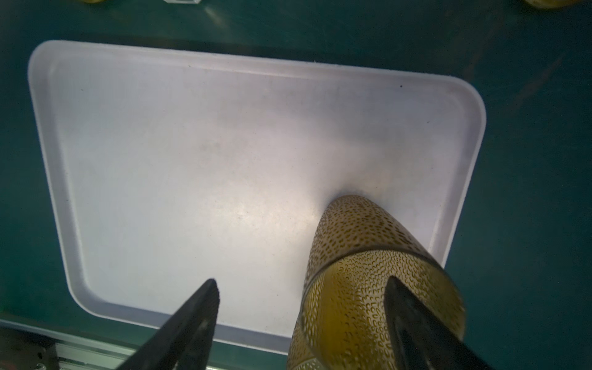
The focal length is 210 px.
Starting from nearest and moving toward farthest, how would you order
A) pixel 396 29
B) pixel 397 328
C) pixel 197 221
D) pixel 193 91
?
pixel 397 328, pixel 396 29, pixel 193 91, pixel 197 221

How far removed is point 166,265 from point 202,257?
0.04 metres

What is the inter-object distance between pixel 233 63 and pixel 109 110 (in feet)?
0.41

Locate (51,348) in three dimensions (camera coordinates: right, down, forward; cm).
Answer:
(-32.4, 21.4, 27.6)

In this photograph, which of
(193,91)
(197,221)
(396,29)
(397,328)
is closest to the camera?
(397,328)

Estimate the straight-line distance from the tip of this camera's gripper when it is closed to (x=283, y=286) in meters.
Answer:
0.14

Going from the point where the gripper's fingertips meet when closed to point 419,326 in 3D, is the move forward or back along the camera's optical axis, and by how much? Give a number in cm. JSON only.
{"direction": "back", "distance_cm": 2.1}

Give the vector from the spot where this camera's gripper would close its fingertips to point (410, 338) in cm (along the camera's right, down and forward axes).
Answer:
(4.4, 0.9, -1.4)

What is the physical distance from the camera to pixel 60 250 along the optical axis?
0.775 ft

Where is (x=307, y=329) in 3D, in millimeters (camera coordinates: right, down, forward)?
(6, 73, 105)

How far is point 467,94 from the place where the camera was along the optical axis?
15.8 centimetres

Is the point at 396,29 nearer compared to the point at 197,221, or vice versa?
the point at 396,29

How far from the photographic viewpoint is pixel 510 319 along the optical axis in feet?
0.67

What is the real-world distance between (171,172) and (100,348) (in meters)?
0.26

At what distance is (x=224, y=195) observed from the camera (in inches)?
7.88

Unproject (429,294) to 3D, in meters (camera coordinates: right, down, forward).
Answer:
(0.066, 0.054, 0.102)

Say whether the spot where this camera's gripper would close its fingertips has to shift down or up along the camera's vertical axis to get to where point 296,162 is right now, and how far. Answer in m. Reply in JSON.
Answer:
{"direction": "up", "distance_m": 0.063}

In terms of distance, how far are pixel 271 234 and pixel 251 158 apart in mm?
73

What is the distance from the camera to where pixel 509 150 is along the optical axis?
170 mm

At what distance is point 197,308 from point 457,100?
0.693ft

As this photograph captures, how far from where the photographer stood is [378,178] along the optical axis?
0.18 metres

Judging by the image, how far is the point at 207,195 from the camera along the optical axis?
0.661 feet

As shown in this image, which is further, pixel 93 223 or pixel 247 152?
pixel 93 223

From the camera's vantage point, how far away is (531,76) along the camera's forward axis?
157mm

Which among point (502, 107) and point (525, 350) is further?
point (525, 350)

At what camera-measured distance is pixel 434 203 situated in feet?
0.61

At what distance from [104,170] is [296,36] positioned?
219 millimetres
